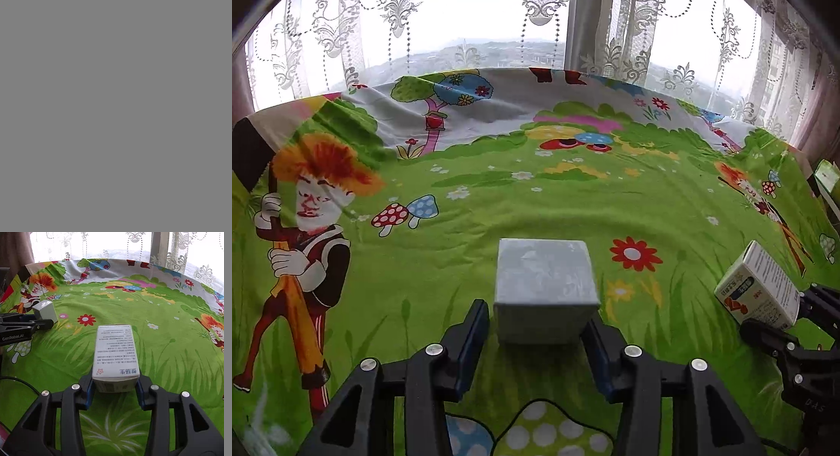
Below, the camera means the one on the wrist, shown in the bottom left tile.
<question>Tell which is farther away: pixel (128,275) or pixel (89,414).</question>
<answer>Pixel (128,275)</answer>
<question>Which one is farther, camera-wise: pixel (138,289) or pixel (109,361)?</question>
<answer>Pixel (138,289)</answer>
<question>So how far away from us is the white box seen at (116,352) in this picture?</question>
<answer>93 mm</answer>
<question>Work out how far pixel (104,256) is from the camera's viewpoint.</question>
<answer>374 mm</answer>
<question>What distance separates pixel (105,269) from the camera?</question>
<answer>377 mm</answer>
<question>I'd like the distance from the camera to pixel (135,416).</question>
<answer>95 mm</answer>
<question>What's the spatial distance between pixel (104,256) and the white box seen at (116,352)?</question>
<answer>505 mm</answer>
